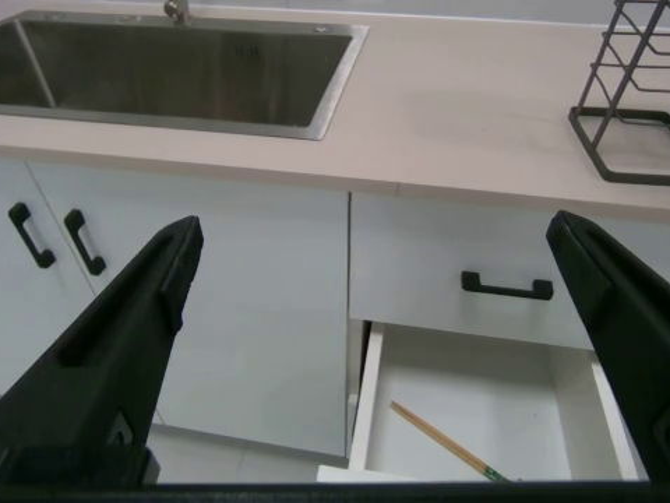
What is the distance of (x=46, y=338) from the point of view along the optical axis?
78.1 centimetres

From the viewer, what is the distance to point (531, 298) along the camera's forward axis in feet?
1.640

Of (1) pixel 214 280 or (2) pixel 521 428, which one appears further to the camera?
(2) pixel 521 428

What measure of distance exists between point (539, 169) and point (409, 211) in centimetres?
13.8

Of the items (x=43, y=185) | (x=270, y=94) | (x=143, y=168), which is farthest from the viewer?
(x=270, y=94)

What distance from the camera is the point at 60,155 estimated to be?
1.615 ft

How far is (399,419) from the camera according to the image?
0.686 m

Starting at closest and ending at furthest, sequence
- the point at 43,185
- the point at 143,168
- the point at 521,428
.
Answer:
the point at 143,168, the point at 43,185, the point at 521,428

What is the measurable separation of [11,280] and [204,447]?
50.4 cm

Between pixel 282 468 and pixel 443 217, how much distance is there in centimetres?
69.2

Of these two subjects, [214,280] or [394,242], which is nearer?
[394,242]

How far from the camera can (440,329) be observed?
23.21 inches

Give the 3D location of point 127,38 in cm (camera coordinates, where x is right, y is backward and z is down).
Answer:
(-38.6, -85.5, -39.7)

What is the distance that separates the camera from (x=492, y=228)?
473mm

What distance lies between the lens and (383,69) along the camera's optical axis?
676 millimetres

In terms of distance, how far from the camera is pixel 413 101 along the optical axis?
582 mm

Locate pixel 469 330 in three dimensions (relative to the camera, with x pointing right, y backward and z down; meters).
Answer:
(0.176, -0.582, 0.104)

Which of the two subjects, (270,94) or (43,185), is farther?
(270,94)

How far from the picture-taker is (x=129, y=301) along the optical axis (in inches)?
3.81

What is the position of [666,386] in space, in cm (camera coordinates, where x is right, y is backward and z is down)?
(6.2, -8.1, 2.5)

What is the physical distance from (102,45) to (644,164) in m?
0.917

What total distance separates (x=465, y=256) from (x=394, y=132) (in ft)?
0.534

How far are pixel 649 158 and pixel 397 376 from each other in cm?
46.6
